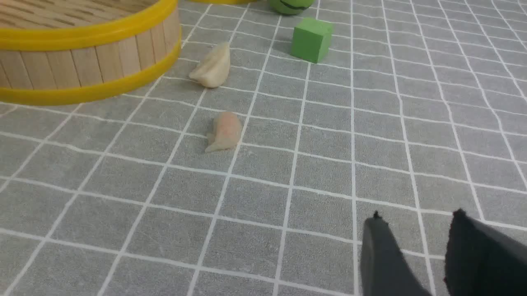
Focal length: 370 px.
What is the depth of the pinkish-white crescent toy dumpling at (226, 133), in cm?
31.5
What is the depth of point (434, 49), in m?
0.492
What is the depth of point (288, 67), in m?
0.420
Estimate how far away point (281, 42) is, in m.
0.464
